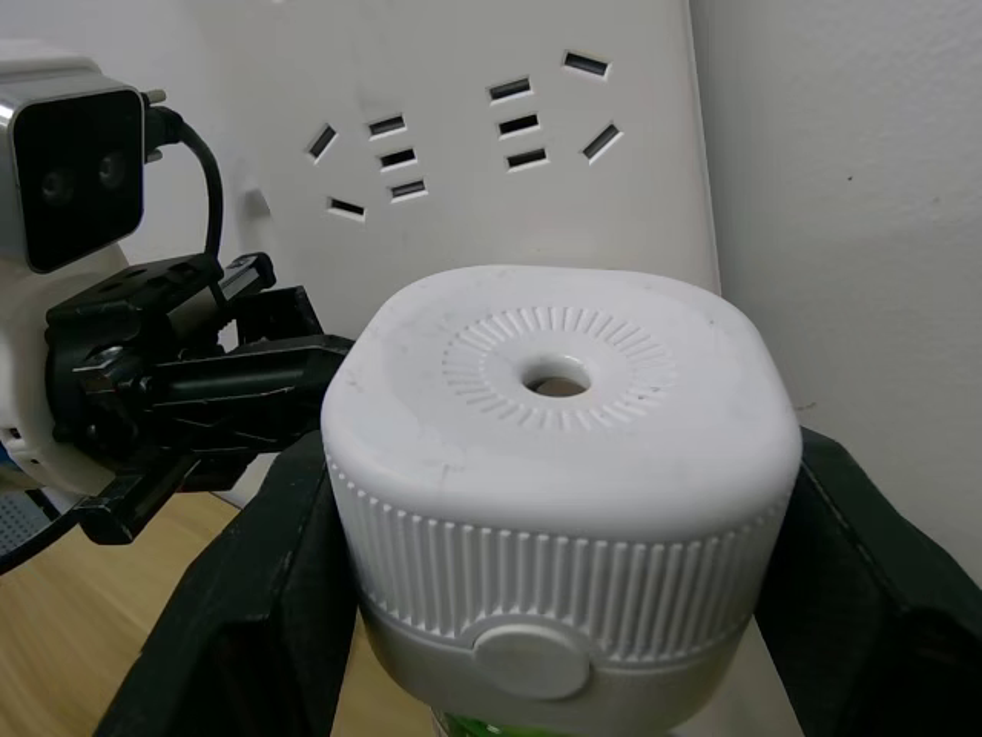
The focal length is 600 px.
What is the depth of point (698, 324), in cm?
8.4
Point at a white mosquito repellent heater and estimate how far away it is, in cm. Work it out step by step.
Location: (563, 446)
Edge pixels: (329, 464), (779, 528)
Apparent span = √((779 - 329)² + (528 - 464)²) = 455 px
Actual span ≈ 5.0 cm
Depth = focal length × actual span / apparent span = 600 × 5.0 / 455 = 6.6 cm
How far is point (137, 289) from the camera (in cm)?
14.6
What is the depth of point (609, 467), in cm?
6.1
